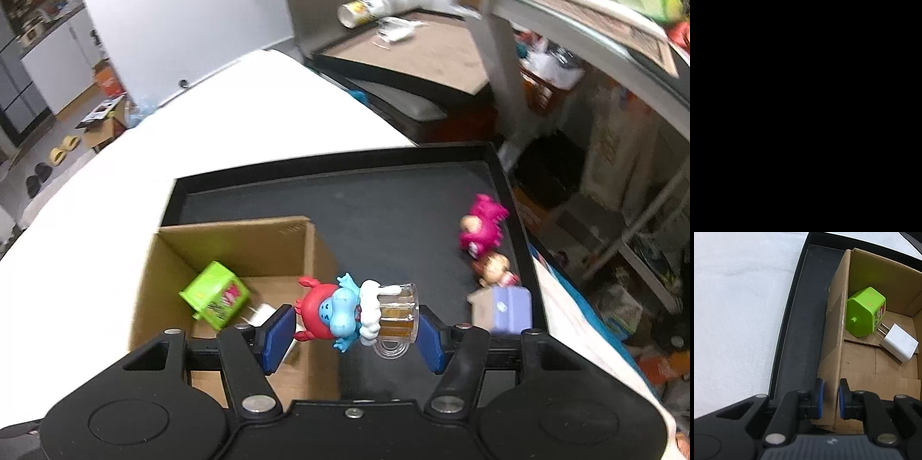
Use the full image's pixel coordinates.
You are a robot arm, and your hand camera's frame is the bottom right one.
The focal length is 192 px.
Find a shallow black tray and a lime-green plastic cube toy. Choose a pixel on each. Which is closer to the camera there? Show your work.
Shallow black tray: at (795, 320), depth ≈ 25.8 cm
Lime-green plastic cube toy: at (865, 312), depth ≈ 22.3 cm
Comparison: 22.3 < 25.8
Closer: lime-green plastic cube toy
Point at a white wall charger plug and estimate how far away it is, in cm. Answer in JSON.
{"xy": [899, 343], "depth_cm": 24.0}
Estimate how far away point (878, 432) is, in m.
0.061
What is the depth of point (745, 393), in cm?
20.3
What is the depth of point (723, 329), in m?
0.232
